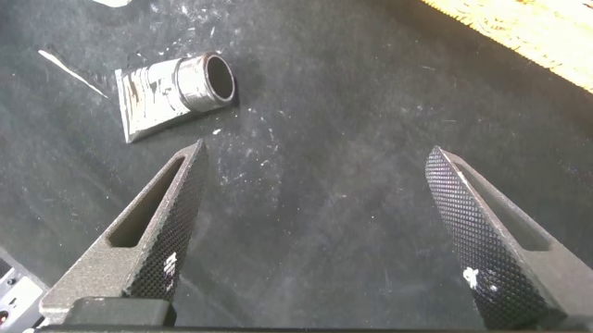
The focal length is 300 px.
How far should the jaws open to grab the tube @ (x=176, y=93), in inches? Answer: Approximately 2.0 inches.
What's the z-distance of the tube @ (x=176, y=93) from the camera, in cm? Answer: Roughly 25.4 centimetres from the viewpoint.
